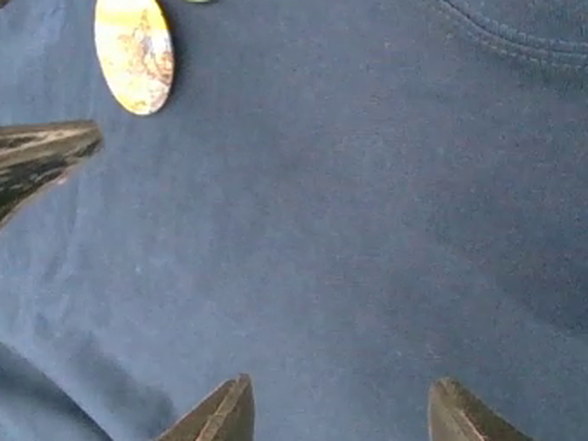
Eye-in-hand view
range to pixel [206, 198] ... 24 cm
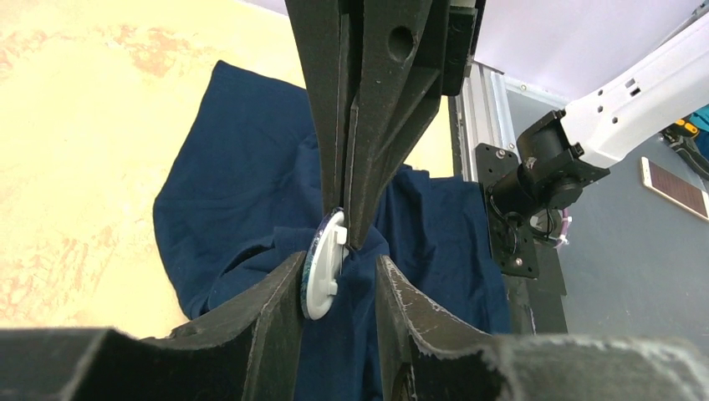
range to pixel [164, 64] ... 43 cm
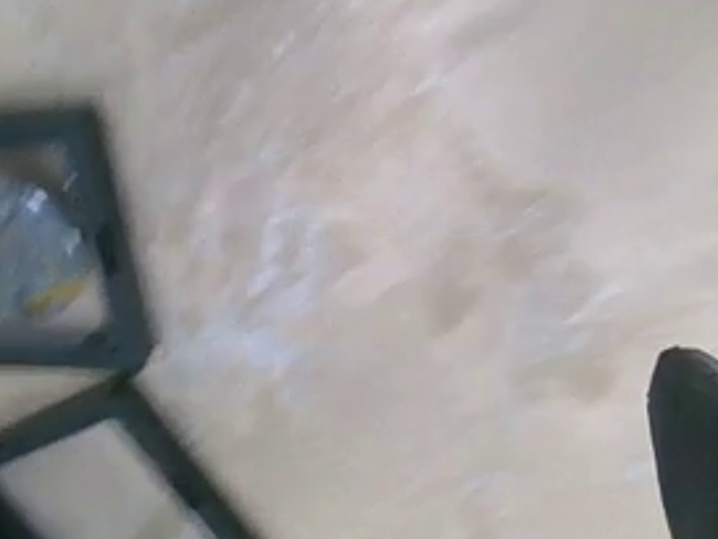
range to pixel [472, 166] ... 25 cm
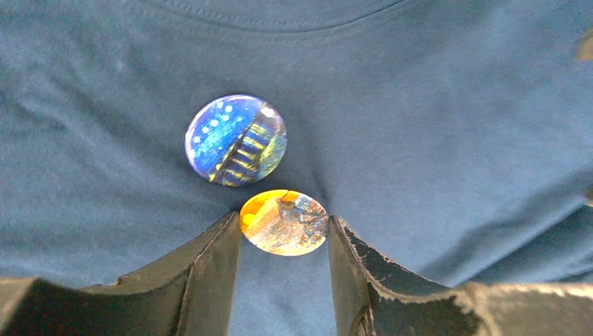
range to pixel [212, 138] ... 13 cm
